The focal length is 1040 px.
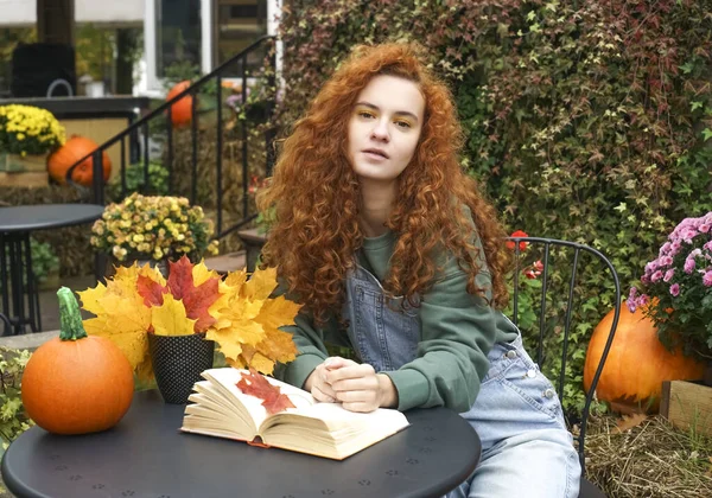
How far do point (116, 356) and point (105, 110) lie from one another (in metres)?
7.06

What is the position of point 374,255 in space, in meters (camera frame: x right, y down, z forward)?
(0.04, 0.01, 2.17)

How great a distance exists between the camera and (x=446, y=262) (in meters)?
2.08

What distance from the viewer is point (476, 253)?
210cm

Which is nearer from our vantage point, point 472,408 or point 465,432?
point 465,432

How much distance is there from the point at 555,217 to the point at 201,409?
2736mm

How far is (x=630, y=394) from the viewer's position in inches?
150

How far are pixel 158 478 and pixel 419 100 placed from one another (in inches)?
38.3

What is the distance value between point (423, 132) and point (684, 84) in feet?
6.97

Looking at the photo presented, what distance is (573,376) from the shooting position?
4203 mm

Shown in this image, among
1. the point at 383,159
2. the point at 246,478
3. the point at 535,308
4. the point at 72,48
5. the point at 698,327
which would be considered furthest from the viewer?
the point at 72,48

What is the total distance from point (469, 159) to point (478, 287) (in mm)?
2537

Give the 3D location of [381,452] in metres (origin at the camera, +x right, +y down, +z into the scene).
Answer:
(0.04, 0.33, 1.67)

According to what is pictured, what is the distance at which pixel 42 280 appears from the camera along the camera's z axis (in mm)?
7246

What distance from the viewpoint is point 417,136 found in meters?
2.13

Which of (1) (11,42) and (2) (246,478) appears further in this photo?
(1) (11,42)

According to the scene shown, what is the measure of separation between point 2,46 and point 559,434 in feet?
32.5

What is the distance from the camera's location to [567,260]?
4215 mm

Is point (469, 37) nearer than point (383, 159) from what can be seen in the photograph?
No

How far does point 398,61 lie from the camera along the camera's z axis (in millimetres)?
2148

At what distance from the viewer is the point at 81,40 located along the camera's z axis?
1098 centimetres

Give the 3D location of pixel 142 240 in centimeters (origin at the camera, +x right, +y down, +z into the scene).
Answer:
(-99, -4, 480)

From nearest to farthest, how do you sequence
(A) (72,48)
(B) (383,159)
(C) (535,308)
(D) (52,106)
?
(B) (383,159), (C) (535,308), (D) (52,106), (A) (72,48)
